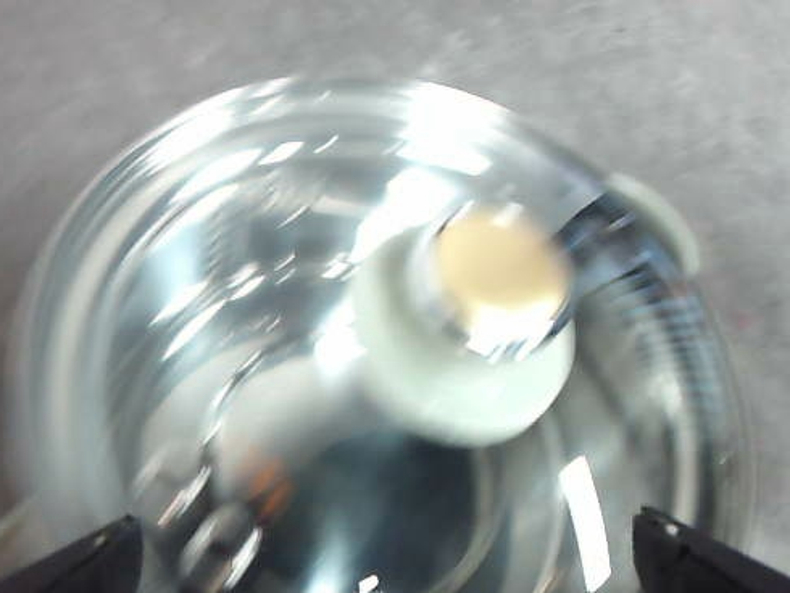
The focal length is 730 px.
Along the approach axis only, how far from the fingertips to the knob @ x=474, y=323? 2.6 inches
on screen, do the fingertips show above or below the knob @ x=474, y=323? below
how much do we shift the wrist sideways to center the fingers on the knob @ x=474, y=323 right 0.9 inches
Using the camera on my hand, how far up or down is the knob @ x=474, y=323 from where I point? up 0.9 inches
